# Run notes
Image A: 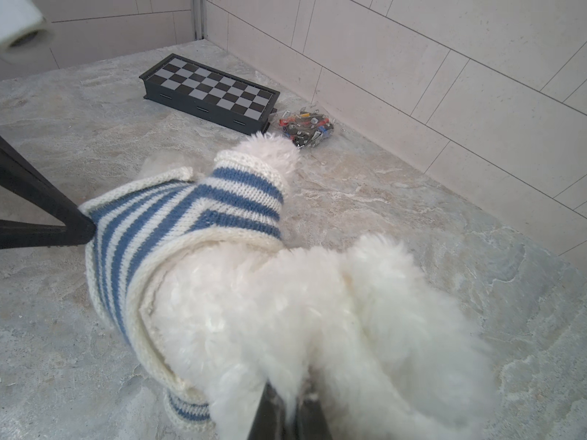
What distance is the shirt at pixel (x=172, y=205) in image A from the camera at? Depth: 132mm.
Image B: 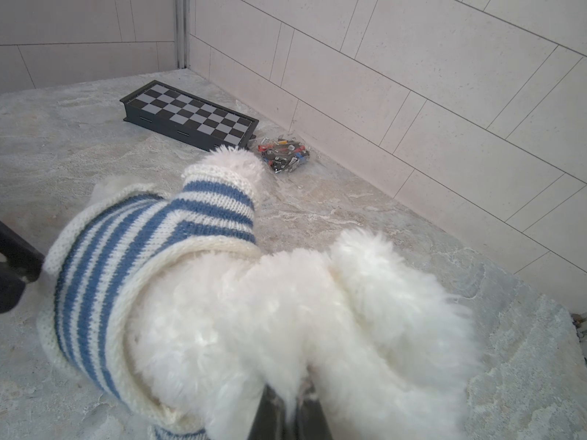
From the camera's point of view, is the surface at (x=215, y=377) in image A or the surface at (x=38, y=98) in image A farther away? I'd go with the surface at (x=38, y=98) in image A.
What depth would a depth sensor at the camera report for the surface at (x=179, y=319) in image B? I'd say 104mm.
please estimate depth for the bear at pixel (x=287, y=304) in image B Roughly 89mm from the viewpoint.
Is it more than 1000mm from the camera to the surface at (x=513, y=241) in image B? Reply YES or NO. NO
